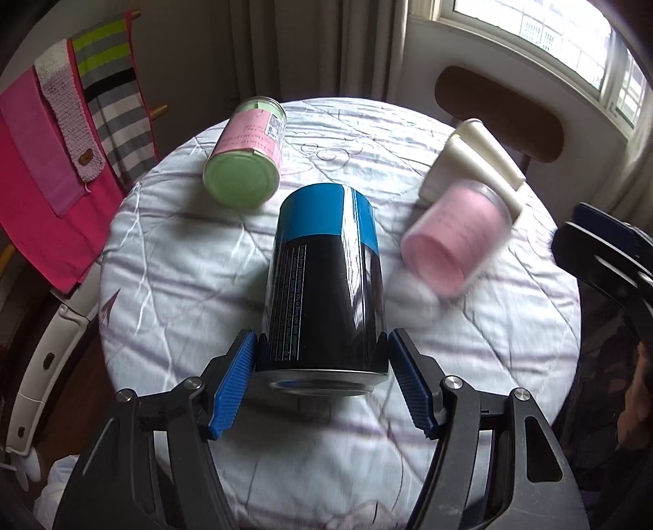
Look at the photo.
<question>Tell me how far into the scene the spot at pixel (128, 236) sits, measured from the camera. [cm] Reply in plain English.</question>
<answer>The estimated depth of the spot at pixel (128, 236) from the camera is 19.9 cm.</answer>
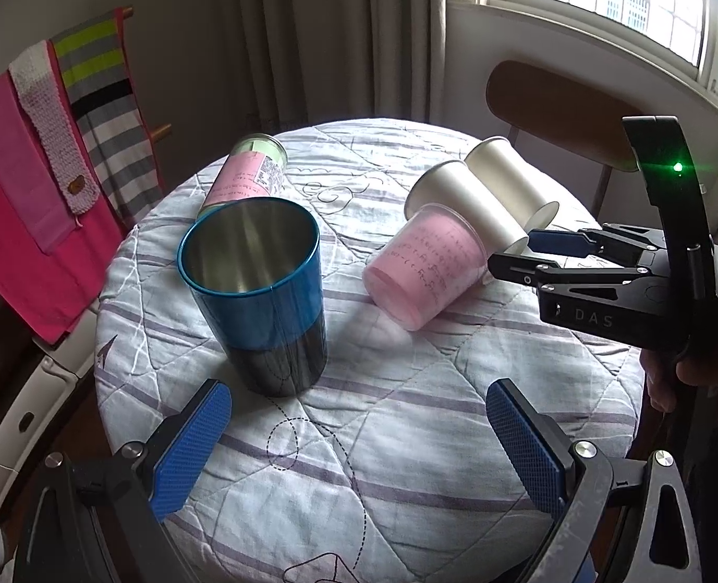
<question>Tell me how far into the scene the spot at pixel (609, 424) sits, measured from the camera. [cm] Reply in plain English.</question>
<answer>The estimated depth of the spot at pixel (609, 424) from the camera is 16.1 cm.</answer>
